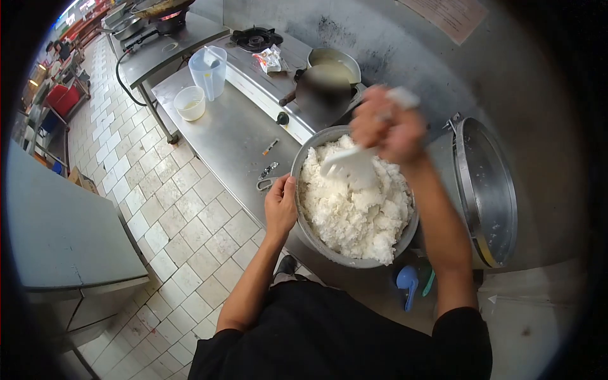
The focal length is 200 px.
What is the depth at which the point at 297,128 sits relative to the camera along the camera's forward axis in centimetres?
62.6

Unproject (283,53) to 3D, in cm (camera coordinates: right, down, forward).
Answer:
(-9.6, -59.1, 68.9)

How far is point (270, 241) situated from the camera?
36.3 cm

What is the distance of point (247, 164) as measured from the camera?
62.9cm

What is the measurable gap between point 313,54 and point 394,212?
601 millimetres

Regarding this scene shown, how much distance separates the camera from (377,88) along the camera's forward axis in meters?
0.169

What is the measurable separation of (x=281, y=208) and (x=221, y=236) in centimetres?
111.1

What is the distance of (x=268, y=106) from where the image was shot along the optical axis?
63.1 centimetres

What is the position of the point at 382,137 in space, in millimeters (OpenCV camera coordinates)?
(90, -62, 213)

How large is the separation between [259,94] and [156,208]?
125.1 cm

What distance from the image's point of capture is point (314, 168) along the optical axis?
43.3cm

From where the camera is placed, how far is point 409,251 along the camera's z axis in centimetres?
60.9

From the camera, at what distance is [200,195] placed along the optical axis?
4.312ft

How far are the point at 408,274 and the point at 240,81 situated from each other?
964mm

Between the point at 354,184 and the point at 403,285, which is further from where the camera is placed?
the point at 403,285

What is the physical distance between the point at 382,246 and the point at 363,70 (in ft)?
2.436

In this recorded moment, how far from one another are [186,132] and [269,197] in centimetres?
51.1

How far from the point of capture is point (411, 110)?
16.9 cm

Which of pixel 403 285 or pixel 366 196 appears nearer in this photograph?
pixel 366 196

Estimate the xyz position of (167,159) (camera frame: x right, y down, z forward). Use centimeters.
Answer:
(-115.7, -25.9, 131.5)
